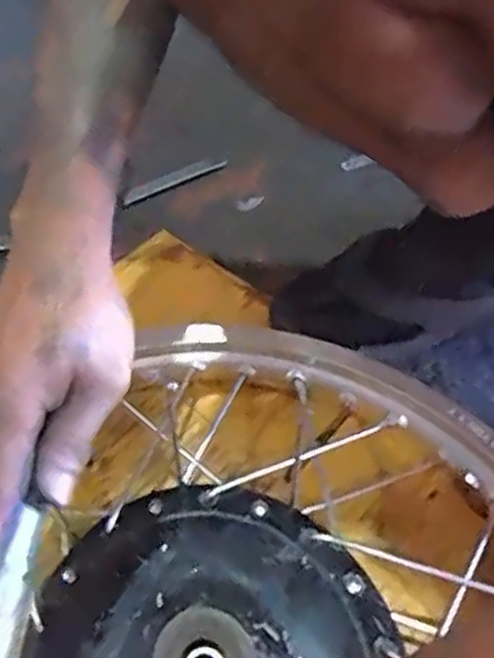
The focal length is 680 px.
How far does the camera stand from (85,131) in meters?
0.323

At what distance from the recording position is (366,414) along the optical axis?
1.788 ft

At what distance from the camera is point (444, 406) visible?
489 millimetres

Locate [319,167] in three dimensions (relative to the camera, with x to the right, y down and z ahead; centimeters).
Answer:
(7.9, -18.0, 74.8)

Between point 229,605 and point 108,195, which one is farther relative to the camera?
point 229,605

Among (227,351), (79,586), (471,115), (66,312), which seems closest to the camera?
(66,312)

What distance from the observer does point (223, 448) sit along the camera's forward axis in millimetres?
528

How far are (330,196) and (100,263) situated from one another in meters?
0.444

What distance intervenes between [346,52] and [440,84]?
0.055 m

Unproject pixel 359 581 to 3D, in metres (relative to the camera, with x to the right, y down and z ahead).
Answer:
(0.057, 0.131, 0.408)

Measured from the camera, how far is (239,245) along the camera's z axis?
68.5cm

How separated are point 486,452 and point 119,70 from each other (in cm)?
33.2

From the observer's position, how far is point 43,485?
0.298 m

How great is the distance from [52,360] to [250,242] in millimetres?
418

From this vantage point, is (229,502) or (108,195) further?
(229,502)

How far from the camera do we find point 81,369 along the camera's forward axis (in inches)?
11.84

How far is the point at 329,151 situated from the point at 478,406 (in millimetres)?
324

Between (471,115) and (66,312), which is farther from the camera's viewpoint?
(471,115)

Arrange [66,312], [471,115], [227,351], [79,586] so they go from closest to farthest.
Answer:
1. [66,312]
2. [471,115]
3. [79,586]
4. [227,351]

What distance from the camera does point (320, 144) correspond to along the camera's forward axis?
2.499ft

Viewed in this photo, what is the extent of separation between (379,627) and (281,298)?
25.9cm

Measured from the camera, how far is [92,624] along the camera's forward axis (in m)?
0.388

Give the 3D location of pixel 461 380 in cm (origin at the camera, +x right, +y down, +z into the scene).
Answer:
(16.4, 3.5, 58.3)
